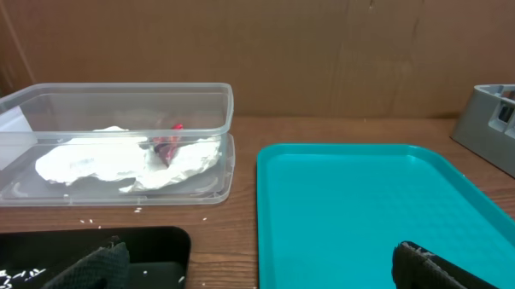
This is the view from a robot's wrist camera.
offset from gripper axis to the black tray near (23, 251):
Left by 0.227 m / down by 0.126 m.
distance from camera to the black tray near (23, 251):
0.261 m.
